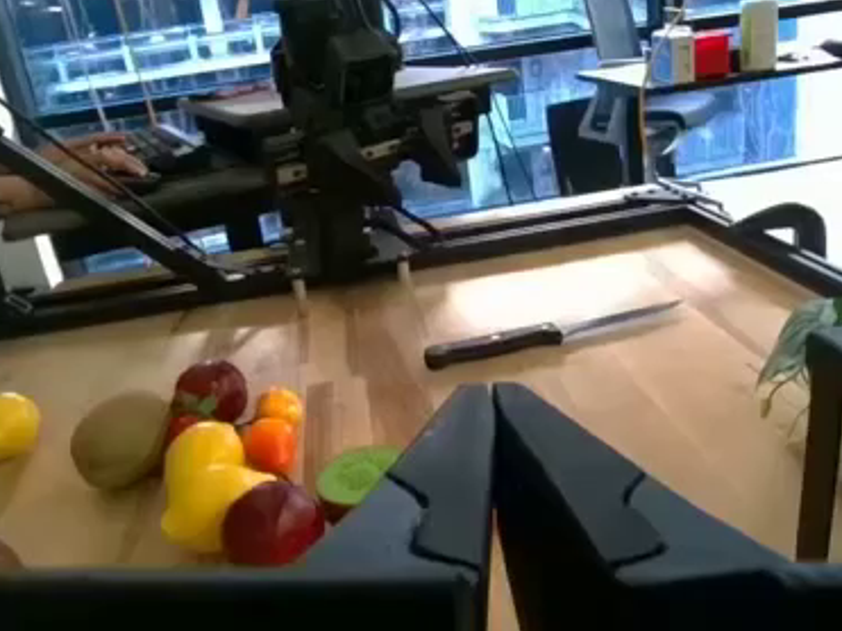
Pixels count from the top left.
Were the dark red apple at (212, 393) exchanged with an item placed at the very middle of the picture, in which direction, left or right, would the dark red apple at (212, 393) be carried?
right
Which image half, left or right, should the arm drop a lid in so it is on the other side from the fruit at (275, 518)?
right
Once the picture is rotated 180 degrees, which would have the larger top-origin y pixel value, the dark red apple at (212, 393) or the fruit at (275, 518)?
the dark red apple
